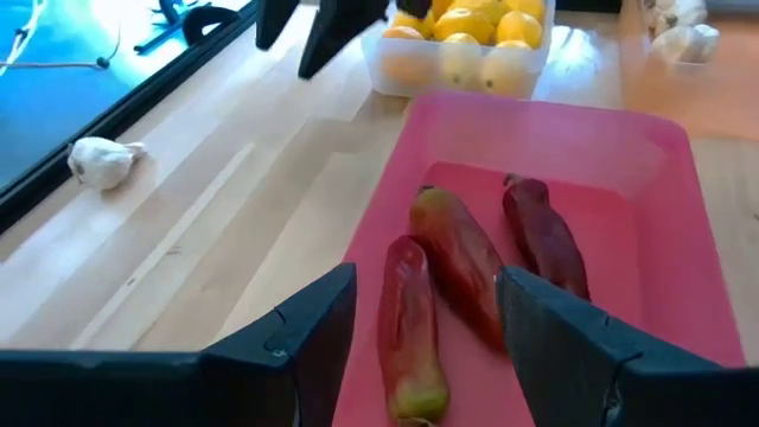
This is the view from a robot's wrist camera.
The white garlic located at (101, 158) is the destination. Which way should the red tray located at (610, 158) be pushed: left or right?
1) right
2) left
2
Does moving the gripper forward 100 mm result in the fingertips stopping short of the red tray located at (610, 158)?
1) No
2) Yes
2
